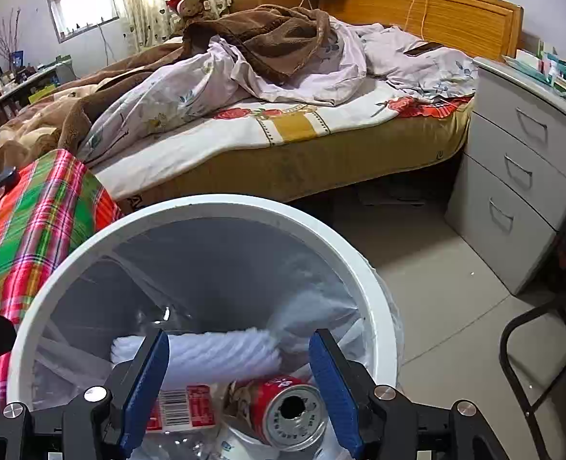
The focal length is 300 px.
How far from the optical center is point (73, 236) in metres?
0.281

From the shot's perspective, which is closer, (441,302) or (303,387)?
(303,387)

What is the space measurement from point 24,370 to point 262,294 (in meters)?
0.190

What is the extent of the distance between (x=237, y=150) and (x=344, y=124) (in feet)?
0.809

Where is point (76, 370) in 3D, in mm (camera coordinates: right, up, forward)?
(-156, -106, 168)

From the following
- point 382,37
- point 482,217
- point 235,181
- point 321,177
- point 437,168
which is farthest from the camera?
point 382,37

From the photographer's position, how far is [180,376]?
15.8cm

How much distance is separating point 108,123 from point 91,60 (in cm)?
217.3

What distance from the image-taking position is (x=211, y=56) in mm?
688

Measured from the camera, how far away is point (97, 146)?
526 millimetres

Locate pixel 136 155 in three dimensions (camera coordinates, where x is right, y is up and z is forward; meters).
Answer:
(-0.302, 0.166, 0.562)

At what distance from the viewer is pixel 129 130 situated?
1.852 ft

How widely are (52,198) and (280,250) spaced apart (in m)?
0.290

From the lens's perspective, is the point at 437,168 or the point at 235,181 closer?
the point at 235,181

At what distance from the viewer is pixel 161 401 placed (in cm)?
15.3

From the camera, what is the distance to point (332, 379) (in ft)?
0.281

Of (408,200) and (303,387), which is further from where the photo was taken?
(408,200)

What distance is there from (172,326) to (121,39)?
268.2 centimetres

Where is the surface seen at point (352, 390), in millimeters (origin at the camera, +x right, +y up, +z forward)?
(22, -45, 75)

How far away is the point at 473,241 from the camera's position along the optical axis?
2.676 feet

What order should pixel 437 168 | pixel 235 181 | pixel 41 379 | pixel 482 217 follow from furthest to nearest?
pixel 437 168, pixel 482 217, pixel 235 181, pixel 41 379

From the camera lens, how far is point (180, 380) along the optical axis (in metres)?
0.159

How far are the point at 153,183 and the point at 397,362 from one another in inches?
20.84
